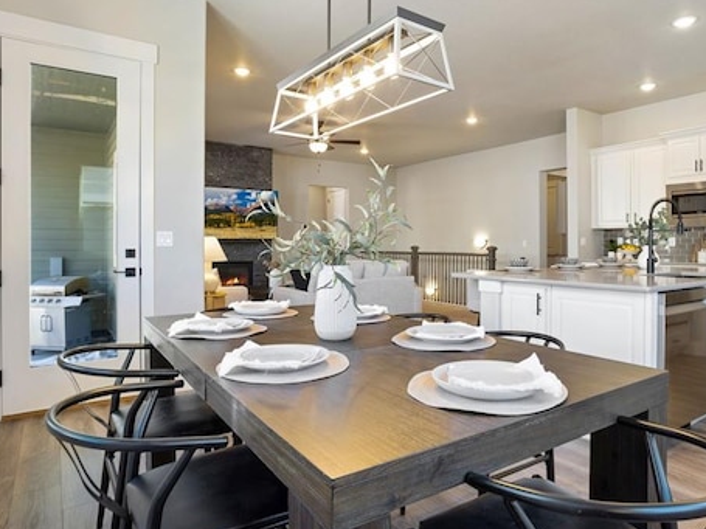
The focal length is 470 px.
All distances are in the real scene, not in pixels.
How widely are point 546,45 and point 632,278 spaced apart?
2.47m

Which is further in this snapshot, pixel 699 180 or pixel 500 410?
pixel 699 180

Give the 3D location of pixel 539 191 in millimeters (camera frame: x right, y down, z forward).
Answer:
(3229, -1265, 7890)

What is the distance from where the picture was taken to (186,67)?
140 inches

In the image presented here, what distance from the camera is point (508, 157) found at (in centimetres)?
847

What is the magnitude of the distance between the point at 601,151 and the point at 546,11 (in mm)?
3202

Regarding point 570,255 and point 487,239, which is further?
point 487,239

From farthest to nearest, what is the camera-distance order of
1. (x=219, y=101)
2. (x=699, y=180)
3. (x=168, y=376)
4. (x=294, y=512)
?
(x=219, y=101) → (x=699, y=180) → (x=168, y=376) → (x=294, y=512)

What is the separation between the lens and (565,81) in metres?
5.11

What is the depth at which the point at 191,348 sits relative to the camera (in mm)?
1608

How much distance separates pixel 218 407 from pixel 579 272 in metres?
3.25

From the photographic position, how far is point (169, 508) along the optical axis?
4.08ft

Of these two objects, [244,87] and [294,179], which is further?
[294,179]

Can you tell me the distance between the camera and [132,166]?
338 centimetres

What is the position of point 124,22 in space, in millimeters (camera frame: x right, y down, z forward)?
(-1581, -1694, 3352)

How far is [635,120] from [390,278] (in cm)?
418

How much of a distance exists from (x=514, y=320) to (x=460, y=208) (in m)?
6.59

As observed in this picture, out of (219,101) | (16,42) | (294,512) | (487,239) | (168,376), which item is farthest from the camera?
(487,239)

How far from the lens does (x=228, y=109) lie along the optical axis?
6.63 metres

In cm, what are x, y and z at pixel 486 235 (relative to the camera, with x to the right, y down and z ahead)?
(261, -58, 897)

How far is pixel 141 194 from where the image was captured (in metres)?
3.41

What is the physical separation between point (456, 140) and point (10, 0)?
260 inches

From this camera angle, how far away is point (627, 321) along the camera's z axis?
2.58 meters
